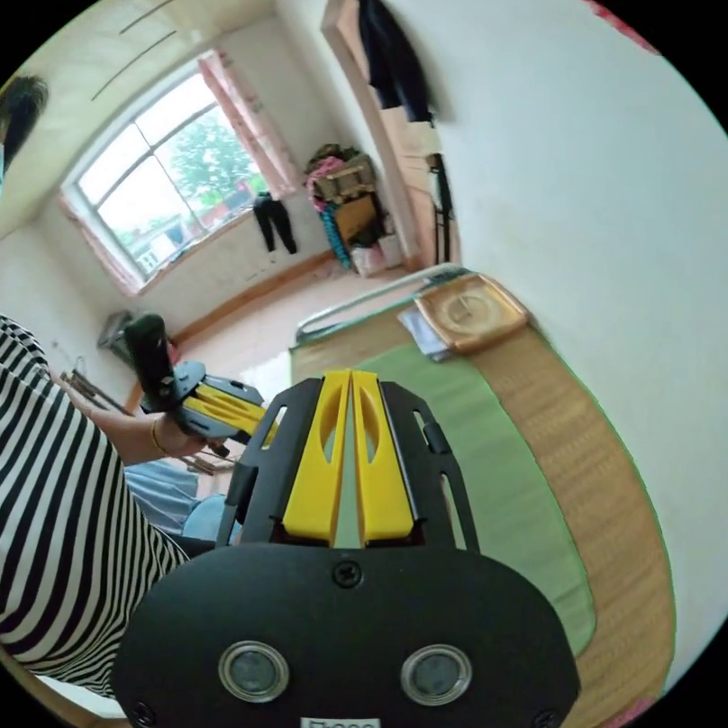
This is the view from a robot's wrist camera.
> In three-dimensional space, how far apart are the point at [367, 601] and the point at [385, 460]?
~43 mm
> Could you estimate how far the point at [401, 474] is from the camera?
~72 mm
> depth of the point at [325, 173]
~1573 mm
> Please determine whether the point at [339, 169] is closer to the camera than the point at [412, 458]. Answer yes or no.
No
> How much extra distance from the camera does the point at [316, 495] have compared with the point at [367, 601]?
~28 mm
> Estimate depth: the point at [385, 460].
~76 mm
